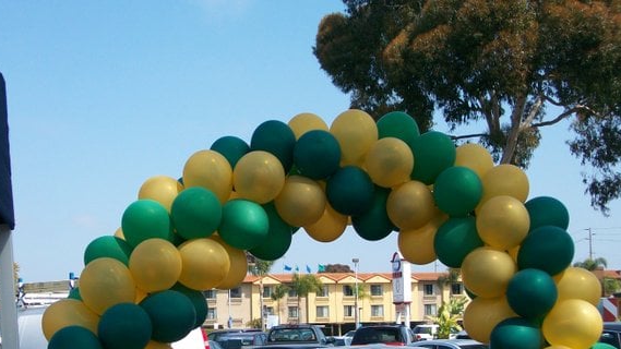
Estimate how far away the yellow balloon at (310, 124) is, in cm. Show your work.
Opposite edges: (290, 128), (323, 119)
Real size ≈ 21.5 cm
Apparent size = √((323 − 290)² + (128 − 119)²) = 34 px
Focal length ≈ 910 px
Distance = focal length × real size ÷ apparent size = 910 × 21.5 ÷ 34 = 575.4 cm
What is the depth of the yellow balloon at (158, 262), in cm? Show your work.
Opposite edges: (154, 238), (154, 292)
Real size ≈ 29.9 cm
Apparent size = 292 − 238 = 54 px
Distance = focal length × real size ÷ apparent size = 910 × 29.9 ÷ 54 = 503.9 cm
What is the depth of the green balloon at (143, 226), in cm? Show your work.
Opposite edges: (121, 227), (172, 227)
Real size ≈ 29.2 cm
Apparent size = 172 − 121 = 51 px
Distance = focal length × real size ÷ apparent size = 910 × 29.2 ÷ 51 = 521.0 cm
